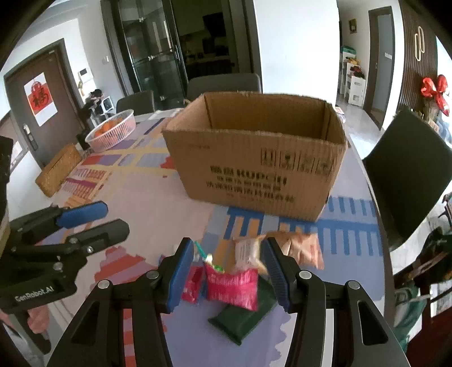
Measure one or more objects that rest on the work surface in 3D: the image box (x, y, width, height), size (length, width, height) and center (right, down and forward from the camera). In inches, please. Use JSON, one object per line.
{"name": "red snack packet", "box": [205, 264, 53, 47], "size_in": [2.4, 1.7, 2.0], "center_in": [0.3, 5.0, 7.0]}

